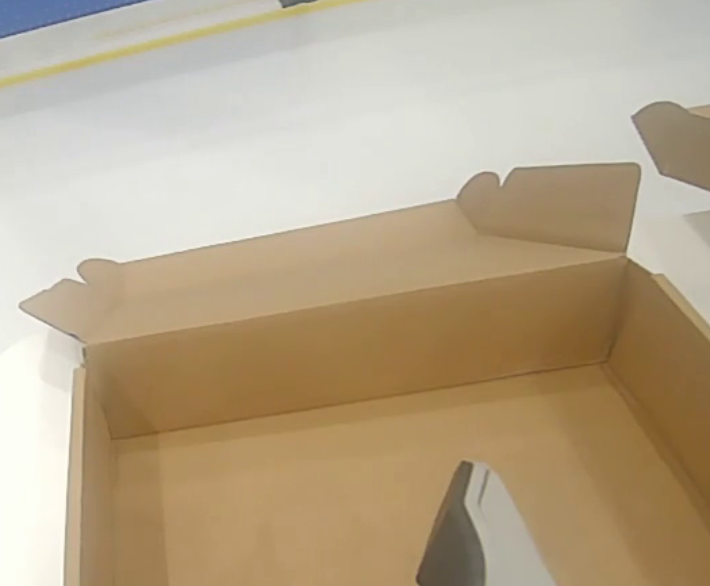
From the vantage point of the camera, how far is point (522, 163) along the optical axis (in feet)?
6.649

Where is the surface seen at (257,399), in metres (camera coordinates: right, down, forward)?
(-0.056, 0.063, 0.399)

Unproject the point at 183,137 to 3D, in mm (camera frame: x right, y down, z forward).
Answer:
(-563, -528, 2251)

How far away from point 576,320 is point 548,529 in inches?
5.17

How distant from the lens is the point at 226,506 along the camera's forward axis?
0.352 meters

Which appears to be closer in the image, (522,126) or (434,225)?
(434,225)

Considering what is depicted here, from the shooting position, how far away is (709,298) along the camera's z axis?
0.496 metres

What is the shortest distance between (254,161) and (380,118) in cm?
41.9

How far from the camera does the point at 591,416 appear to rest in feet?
1.366

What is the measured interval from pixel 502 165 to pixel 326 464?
172.6cm

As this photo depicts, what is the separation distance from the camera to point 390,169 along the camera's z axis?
2.025 m

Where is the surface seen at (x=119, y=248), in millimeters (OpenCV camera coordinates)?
(-639, -143, 1788)

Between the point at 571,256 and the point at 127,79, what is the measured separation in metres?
2.588

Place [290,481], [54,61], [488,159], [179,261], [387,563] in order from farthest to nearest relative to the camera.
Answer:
[54,61]
[488,159]
[179,261]
[290,481]
[387,563]

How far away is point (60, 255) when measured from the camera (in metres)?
1.796

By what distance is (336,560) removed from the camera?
1.085 feet

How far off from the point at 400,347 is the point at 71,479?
210 millimetres

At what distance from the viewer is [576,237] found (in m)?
0.478

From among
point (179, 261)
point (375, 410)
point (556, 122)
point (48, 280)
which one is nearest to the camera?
point (375, 410)

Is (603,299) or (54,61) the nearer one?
(603,299)

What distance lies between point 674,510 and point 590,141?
1.850m

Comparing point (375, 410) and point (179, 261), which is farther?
point (179, 261)

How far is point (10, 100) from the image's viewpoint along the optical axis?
103.59 inches
